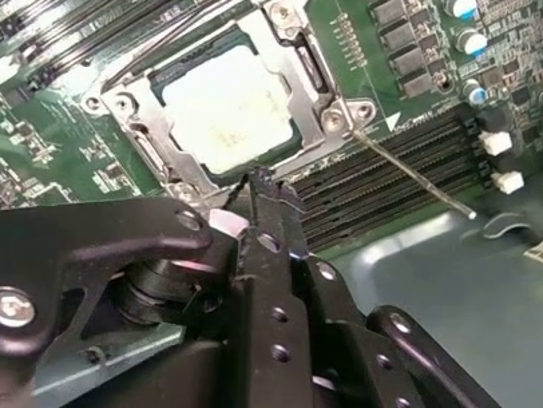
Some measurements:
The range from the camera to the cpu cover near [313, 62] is 20.6 cm.
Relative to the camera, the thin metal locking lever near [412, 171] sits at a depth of 23.3 cm.
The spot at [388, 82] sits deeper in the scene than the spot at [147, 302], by 11.0 cm.
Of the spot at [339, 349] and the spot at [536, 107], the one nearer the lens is the spot at [339, 349].
